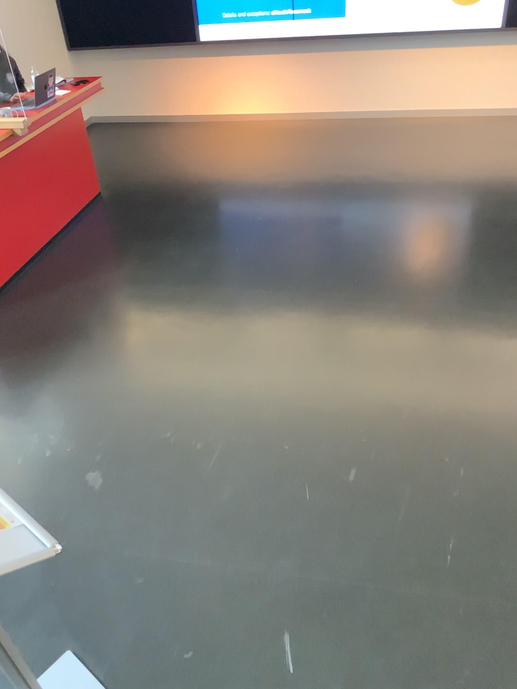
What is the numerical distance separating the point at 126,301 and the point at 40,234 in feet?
3.62

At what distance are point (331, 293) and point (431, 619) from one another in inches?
82.6

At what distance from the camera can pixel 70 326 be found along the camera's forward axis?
3.50 m

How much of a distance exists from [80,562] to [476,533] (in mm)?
1497

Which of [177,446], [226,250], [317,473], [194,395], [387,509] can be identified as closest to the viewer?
[387,509]

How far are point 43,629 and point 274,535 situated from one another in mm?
868

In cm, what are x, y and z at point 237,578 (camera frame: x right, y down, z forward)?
(-7, 87, 206)

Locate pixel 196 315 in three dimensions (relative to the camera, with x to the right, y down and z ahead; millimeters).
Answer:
(-373, -136, 3508)

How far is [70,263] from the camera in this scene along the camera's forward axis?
4.18m

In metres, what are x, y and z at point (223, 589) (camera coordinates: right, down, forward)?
(-0.12, 0.90, 2.04)

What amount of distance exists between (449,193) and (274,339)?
2.48 m

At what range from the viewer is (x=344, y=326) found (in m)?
3.31

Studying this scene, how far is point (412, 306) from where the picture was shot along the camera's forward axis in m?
3.42

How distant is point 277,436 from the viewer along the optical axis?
2.63 m

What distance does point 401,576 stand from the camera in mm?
2033

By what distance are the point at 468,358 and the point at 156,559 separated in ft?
6.11

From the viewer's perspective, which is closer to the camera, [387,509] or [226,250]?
[387,509]

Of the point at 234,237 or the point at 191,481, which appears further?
the point at 234,237

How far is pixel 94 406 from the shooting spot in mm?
2877

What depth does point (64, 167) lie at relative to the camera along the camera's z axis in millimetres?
4508

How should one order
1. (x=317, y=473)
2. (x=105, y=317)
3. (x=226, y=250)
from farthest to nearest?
(x=226, y=250) > (x=105, y=317) > (x=317, y=473)

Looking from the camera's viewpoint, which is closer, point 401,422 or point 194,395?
point 401,422

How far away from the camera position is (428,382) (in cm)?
287
